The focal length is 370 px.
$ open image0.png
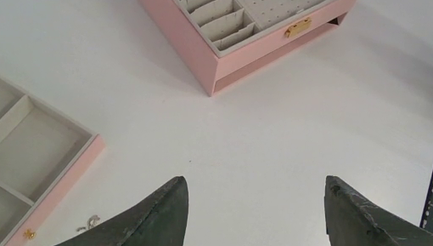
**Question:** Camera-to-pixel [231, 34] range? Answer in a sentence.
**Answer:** It's roughly 41.3 cm from the lens.

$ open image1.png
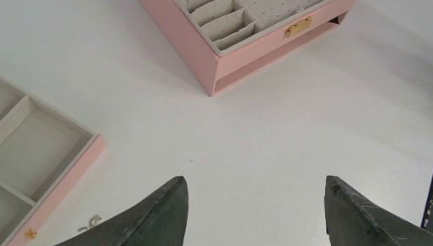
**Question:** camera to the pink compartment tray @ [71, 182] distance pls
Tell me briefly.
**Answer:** 37.8 cm.

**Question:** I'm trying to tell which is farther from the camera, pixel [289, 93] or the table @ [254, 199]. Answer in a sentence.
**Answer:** My answer is pixel [289, 93].

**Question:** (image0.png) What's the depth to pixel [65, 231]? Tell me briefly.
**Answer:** Close to 36.9 cm.

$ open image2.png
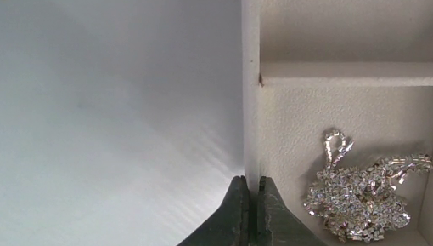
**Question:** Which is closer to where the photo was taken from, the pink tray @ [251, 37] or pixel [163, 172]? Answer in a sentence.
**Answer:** Pretty sure it's the pink tray @ [251, 37].

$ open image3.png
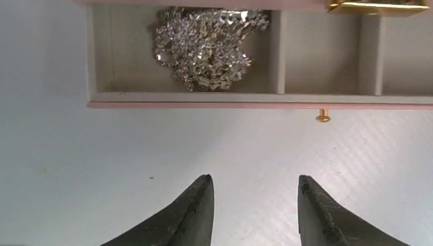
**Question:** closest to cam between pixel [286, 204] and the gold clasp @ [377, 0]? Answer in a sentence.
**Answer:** It looks like the gold clasp @ [377, 0] is nearer.

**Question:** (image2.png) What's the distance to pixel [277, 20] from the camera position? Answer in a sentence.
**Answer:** That's 13.8 cm.

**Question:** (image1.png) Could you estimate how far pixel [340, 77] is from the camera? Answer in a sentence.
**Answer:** The camera is 48.5 cm from pixel [340, 77].

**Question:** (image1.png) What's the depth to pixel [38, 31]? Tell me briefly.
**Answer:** Roughly 45.9 cm.

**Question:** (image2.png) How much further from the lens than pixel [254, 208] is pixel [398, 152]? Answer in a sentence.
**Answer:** It's 4.2 cm deeper.

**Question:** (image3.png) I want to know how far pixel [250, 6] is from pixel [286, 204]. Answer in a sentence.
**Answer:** They're about 11.1 cm apart.

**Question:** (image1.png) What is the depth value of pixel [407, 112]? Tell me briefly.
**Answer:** Somewhere near 47.5 cm.

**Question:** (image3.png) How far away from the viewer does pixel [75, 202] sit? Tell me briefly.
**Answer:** Around 19.8 cm.

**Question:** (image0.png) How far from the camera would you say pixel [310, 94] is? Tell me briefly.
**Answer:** 46.9 cm.

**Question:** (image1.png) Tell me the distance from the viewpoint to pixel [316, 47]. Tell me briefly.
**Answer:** Around 50.0 cm.

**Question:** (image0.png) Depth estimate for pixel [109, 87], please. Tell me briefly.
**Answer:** Estimated at 43.9 cm.

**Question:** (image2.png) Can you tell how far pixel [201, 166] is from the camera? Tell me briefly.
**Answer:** 18.9 cm from the camera.

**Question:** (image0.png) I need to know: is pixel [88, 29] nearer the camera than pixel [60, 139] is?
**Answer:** No.

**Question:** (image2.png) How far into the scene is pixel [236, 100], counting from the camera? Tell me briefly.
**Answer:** Roughly 17.5 cm from the viewpoint.

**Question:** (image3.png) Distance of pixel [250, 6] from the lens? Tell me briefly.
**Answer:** Approximately 16.2 cm.

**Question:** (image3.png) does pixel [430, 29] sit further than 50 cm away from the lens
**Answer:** No.

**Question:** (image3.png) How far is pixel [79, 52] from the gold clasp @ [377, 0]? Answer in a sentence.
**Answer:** My estimate is 14.0 cm.

